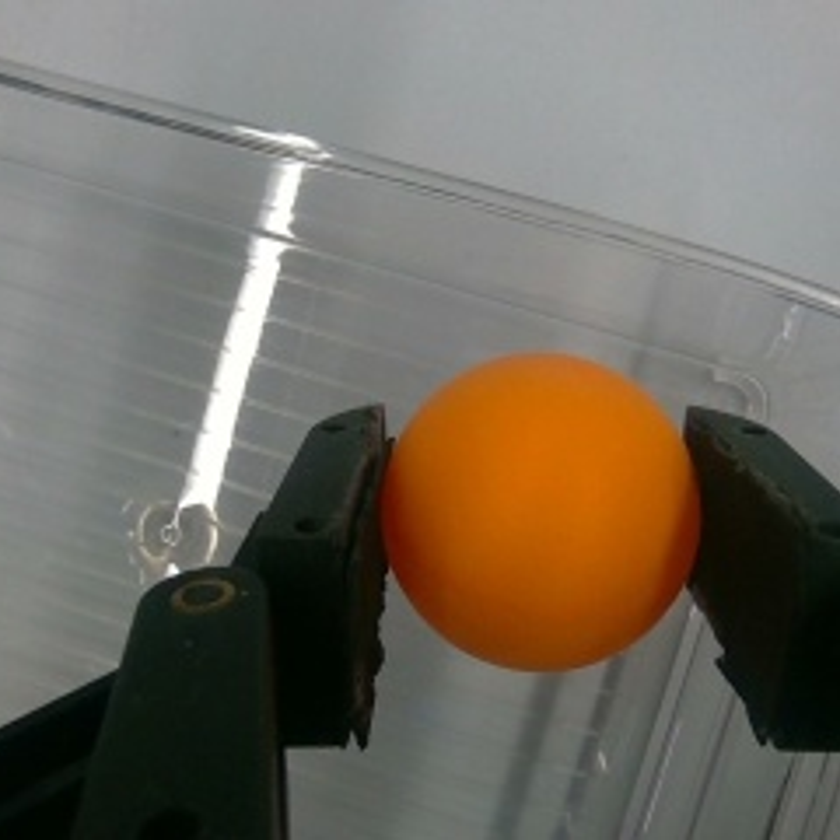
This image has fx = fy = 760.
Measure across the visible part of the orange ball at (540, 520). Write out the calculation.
Real size ≈ 3.5 cm
Opposite edges: (540, 355), (540, 670)
Size in pixels = 670 - 355 = 315 px
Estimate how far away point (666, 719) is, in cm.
18.6
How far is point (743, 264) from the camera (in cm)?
18.1
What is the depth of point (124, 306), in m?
0.190
